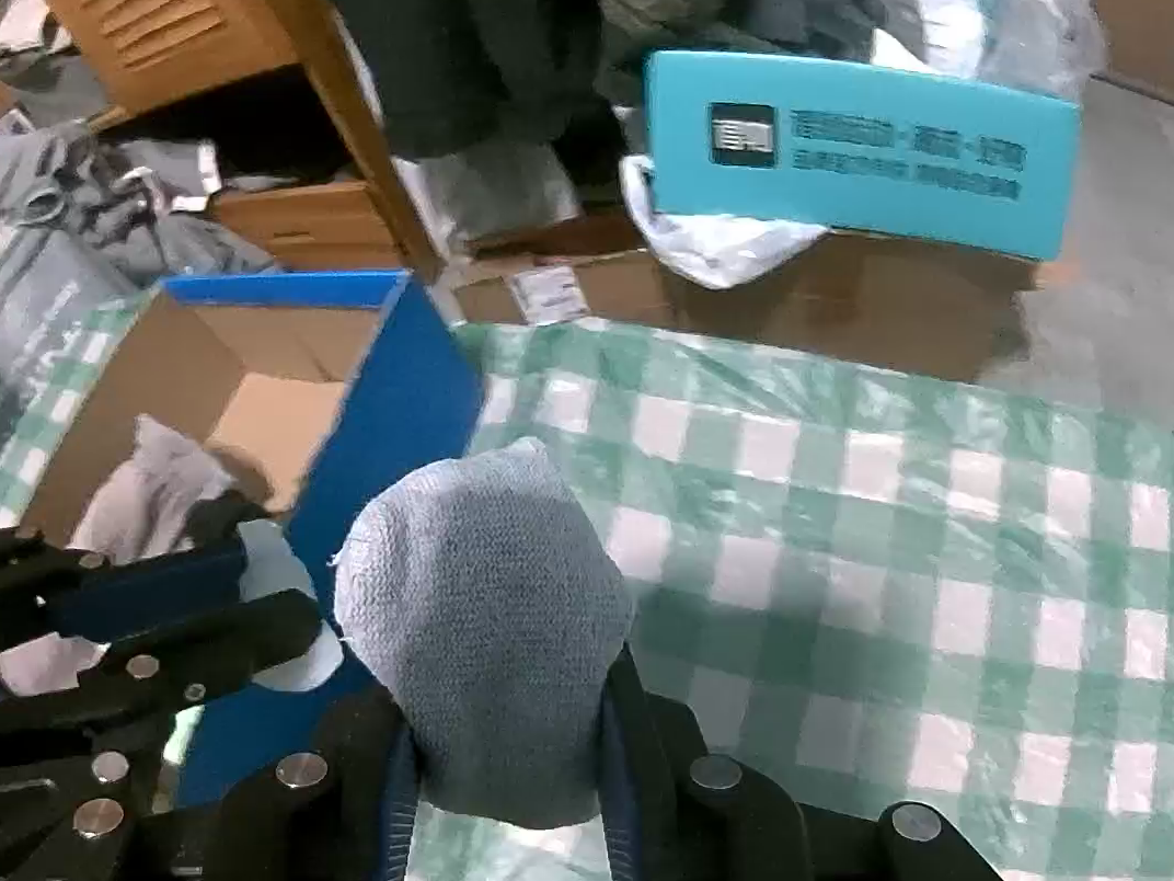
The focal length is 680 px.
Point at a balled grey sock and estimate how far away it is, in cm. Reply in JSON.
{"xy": [484, 599], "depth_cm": 9.6}
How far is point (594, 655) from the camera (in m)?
0.10
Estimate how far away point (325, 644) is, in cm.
16.2
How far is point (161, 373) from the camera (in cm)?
42.5
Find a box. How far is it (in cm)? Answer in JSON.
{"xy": [752, 135], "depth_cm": 43.0}
